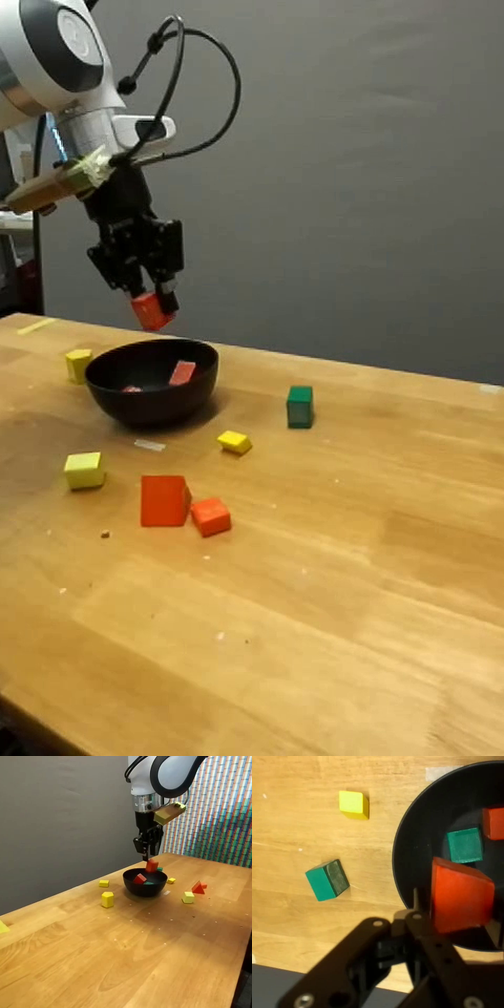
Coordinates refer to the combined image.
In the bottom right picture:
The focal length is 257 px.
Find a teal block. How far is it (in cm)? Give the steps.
Position in the image: (465, 845)
Edges: (448, 848), (482, 843)
Size in the image = sqrt((482 - 448)^2 + (848 - 843)^2) = 34 px
Actual size: about 3.3 cm
Depth = focal length * actual size / size in the image = 257 * 3.3 / 34 = 24.9 cm
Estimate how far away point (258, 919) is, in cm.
40.7
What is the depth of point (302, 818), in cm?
32.1
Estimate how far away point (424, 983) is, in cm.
8.6
